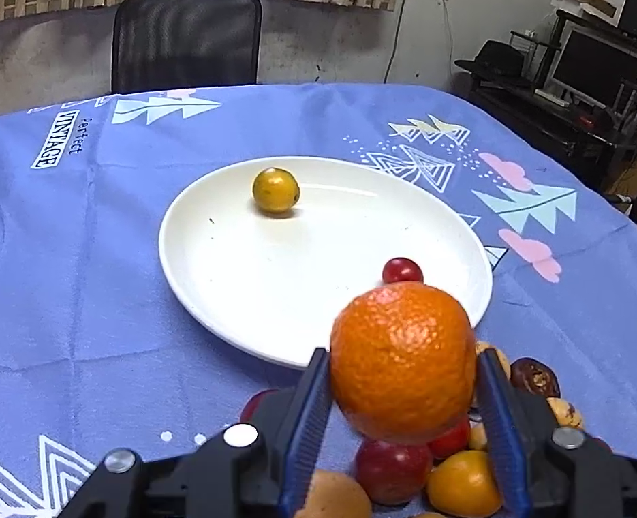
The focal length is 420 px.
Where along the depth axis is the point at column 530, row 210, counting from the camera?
45.3 cm
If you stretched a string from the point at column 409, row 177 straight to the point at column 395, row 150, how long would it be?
6.5 cm
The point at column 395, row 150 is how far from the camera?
52.2 cm
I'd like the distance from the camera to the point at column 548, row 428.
7.3 cm
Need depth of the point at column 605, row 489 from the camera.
5.0 cm
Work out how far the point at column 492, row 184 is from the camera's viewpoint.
49.4 cm
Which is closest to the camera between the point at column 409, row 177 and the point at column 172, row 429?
The point at column 172, row 429
